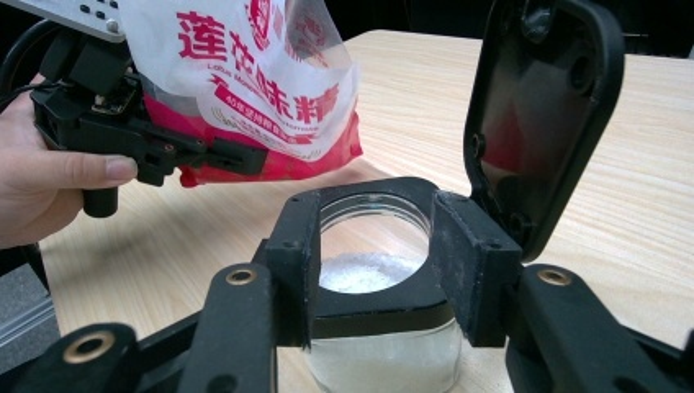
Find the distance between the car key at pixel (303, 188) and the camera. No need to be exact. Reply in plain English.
I don't see a car key.
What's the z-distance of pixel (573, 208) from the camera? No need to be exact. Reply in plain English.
Pixel (573, 208) lies at roughly 25 centimetres from the camera.
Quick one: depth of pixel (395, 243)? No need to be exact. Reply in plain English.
Along the camera's viewing axis, pixel (395, 243) is 25 centimetres out.
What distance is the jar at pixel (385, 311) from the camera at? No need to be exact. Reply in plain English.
The range from the camera to the jar at pixel (385, 311) is 12 centimetres.
